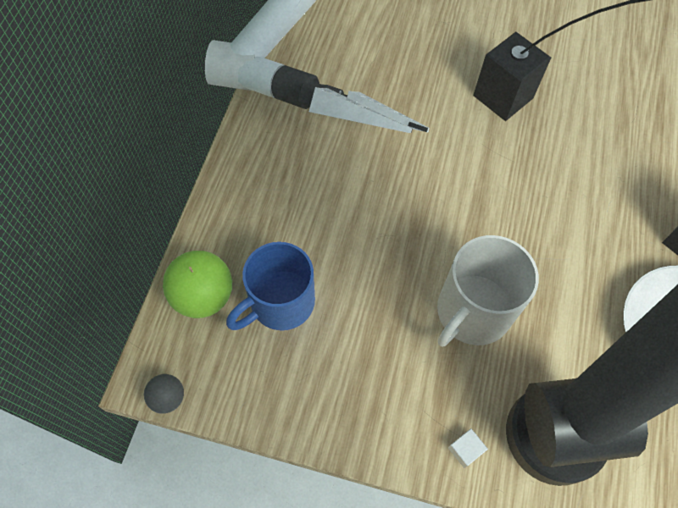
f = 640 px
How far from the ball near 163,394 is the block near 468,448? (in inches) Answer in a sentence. It's about 13.0 inches.
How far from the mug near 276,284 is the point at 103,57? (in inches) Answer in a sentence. It's about 20.6 inches.
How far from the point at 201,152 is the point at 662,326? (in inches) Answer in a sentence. It's about 51.5 inches.
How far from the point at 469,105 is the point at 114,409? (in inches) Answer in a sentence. It's about 24.1 inches.
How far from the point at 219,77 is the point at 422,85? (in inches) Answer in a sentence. It's about 11.6 inches.
